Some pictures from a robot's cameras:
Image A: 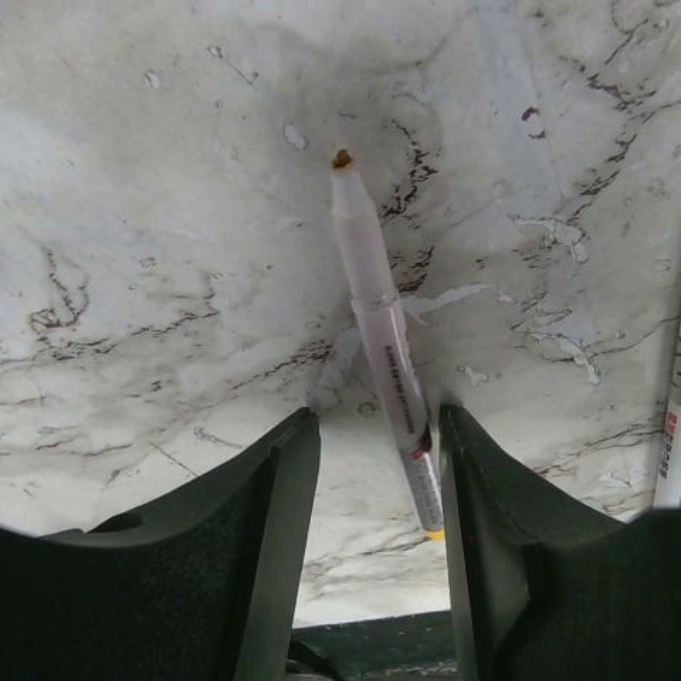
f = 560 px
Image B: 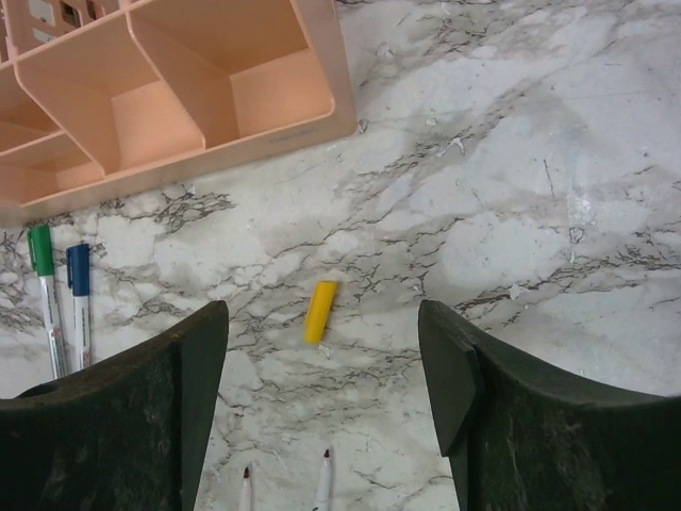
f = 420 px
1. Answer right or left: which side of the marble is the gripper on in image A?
right
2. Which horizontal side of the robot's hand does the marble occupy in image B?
right
